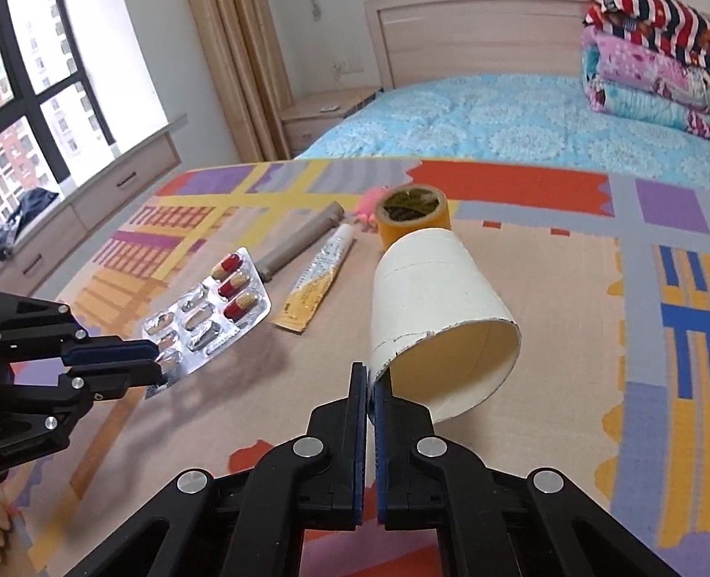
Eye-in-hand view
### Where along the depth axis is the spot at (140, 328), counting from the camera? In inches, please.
11.2 inches

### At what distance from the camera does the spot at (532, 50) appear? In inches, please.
50.8 inches

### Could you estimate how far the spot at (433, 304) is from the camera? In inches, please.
4.6 inches

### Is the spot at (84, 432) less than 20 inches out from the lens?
yes

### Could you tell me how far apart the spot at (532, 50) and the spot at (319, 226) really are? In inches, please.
65.6 inches

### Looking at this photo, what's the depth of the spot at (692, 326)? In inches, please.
5.7 inches

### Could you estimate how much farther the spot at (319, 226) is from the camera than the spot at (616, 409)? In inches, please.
6.1 inches

